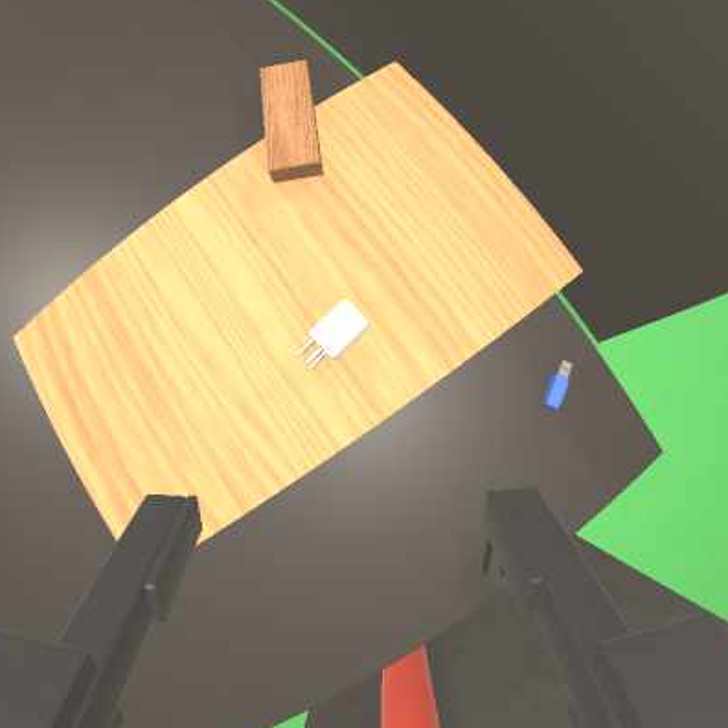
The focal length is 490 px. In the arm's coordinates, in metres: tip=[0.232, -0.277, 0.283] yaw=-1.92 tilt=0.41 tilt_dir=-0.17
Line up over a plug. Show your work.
Plug: pixel (335, 333)
Where the gripper would land: (368, 447)
Offset right in the image: about -0.021 m
Offset up in the image: about 0.081 m
Image right, in the arm's axes = (cos(yaw), sin(yaw)) = (cos(-1.92), sin(-1.92)) = (-0.342, -0.940)
Image up, in the arm's axes = (-sin(yaw), cos(yaw)) = (0.940, -0.342)
Move = offset right * image right + offset up * image up = -0.021 * (-0.342, -0.940) + 0.081 * (0.940, -0.342) = (0.083, -0.008) m
Target = tip + move = (0.232, -0.277) + (0.083, -0.008) = (0.315, -0.285) m
Length of the move = sqrt(0.083^2 + (-0.008)^2) = 0.083 m
Lined up already (within 0.02 m)? 0.083 >= 0.02, so no
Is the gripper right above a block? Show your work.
Block: pixel (289, 122)
Where the gripper would land: (368, 447)
Offset right in the image: about -0.055 m
Offset up in the image: about 0.260 m
Image right, in the arm's axes = (cos(yaw), sin(yaw)) = (cos(-1.92), sin(-1.92)) = (-0.342, -0.940)
Image up, in the arm's axes = (-sin(yaw), cos(yaw)) = (0.940, -0.342)
Move = offset right * image right + offset up * image up = -0.055 * (-0.342, -0.940) + 0.260 * (0.940, -0.342) = (0.263, -0.037) m
Target = tip + move = (0.232, -0.277) + (0.263, -0.037) = (0.495, -0.314) m
Length of the move = sqrt(0.263^2 + (-0.037)^2) = 0.266 m
Lined up (within 0.02 m)? 0.266 >= 0.02, so no
